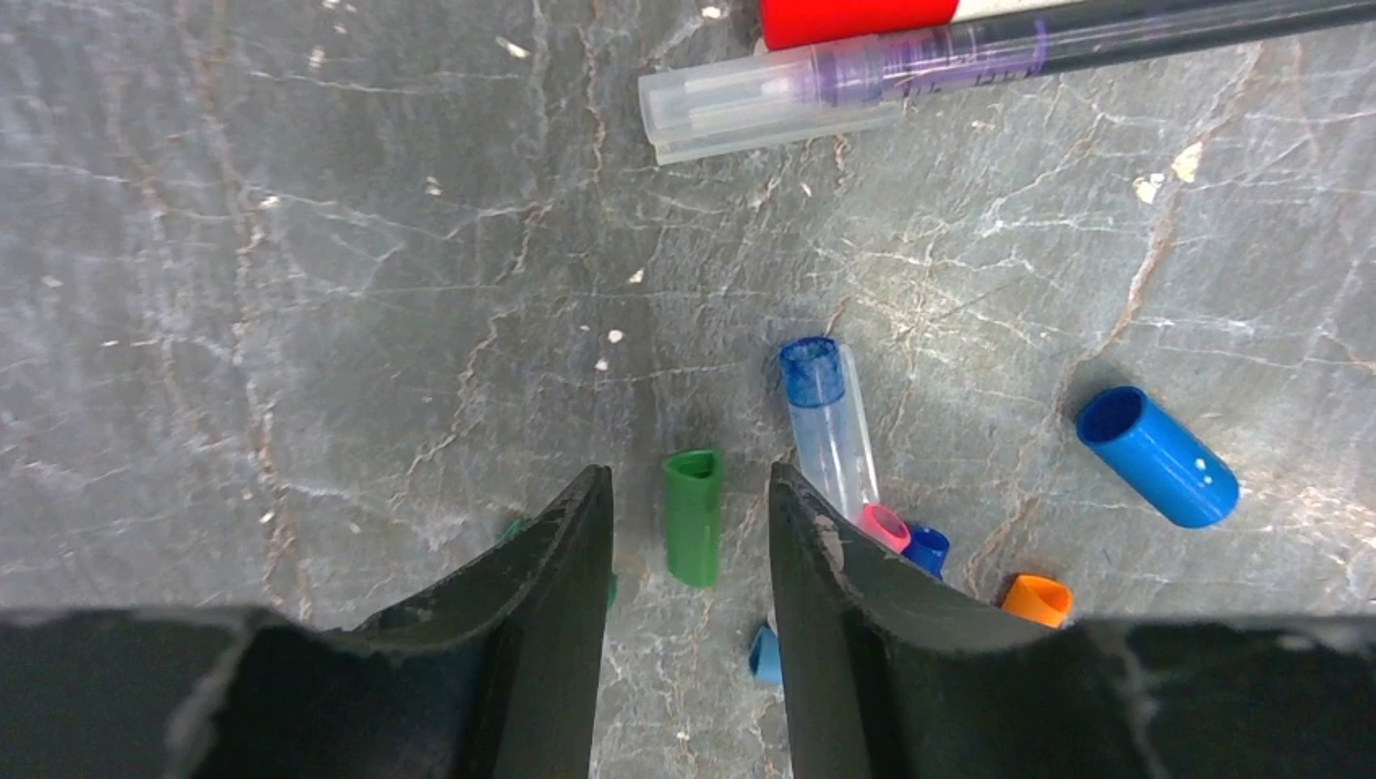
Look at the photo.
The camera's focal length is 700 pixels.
Query: In this picture, how far from the camera is the purple core? Use centimeters. Roughly is fine.
Result: About 11 cm.
Query: Check whether the width of the green pen cap is under 3 cm. Answer yes or no.
Result: Yes.
